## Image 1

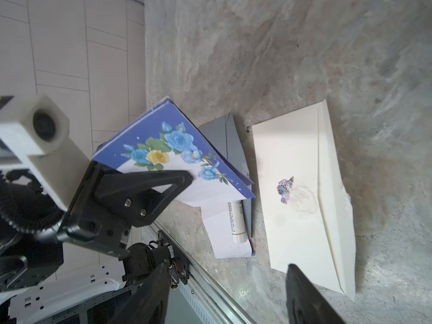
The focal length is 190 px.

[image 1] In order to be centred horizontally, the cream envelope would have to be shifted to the left.
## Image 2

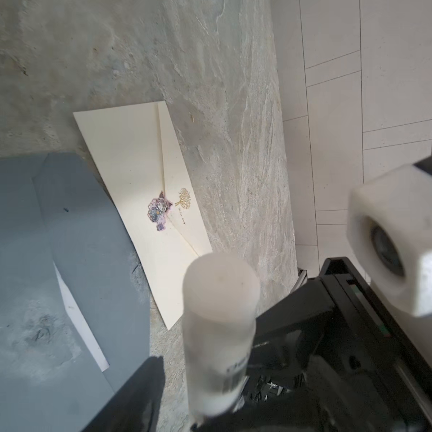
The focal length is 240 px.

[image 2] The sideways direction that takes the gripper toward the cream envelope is left.
